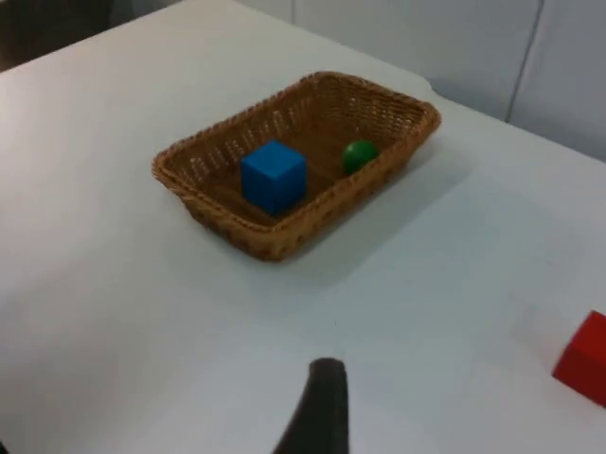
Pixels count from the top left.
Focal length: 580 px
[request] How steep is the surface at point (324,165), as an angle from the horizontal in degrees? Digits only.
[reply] 0
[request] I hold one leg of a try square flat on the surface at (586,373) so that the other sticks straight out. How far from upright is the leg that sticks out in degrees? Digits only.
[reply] 84
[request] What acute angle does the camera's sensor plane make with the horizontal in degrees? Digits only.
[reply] 47
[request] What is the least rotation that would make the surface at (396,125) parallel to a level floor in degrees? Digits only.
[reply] 73
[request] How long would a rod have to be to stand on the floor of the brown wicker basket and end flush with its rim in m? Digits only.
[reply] 0.052
